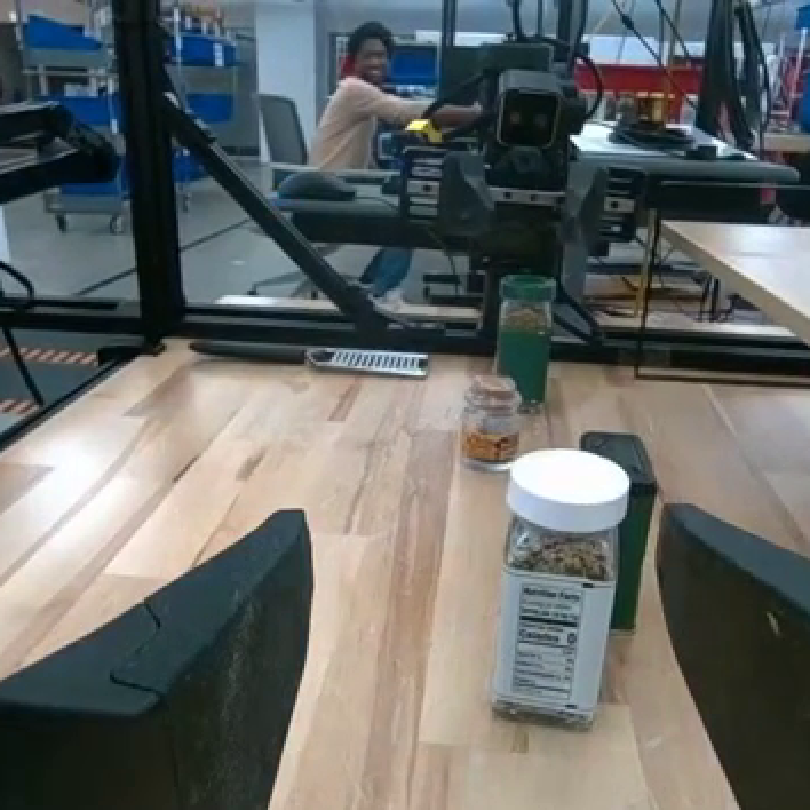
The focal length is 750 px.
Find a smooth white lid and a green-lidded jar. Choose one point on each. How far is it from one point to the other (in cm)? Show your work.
Smooth white lid: pixel (568, 483), depth ≈ 27.3 cm
Green-lidded jar: pixel (527, 289), depth ≈ 57.5 cm
Offset across the image ≈ 12.4 cm
Depth offset = 57.5 − 27.3 = 30.2 cm
Total distance = √(offset across the image² + depth offset²) = √(12.4² + 30.2²) = 32.6 cm
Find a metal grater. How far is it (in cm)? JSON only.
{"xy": [406, 364], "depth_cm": 71.6}
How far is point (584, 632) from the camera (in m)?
0.287
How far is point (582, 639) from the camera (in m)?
0.289
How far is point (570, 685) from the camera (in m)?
0.299
